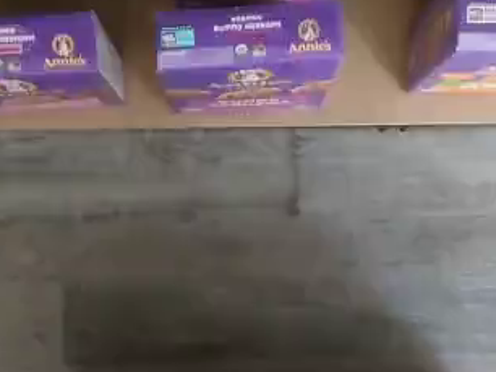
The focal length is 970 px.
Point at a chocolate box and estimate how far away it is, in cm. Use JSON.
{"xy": [274, 54], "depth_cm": 72.0}
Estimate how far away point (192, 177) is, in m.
0.994
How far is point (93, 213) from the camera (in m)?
0.997
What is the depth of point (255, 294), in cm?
99.1
